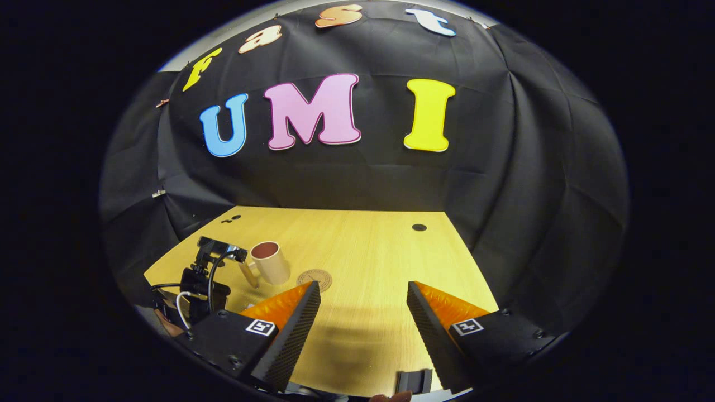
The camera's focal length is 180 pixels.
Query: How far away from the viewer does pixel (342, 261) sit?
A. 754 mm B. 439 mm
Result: B.
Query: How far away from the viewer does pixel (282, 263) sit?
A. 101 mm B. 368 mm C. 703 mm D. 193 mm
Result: B.
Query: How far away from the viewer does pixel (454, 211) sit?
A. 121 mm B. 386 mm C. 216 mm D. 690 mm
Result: D.
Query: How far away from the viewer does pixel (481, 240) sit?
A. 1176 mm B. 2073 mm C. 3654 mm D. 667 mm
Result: D.
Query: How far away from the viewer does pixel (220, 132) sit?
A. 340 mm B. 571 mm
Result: B.
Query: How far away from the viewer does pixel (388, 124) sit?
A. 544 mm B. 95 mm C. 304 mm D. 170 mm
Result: A.
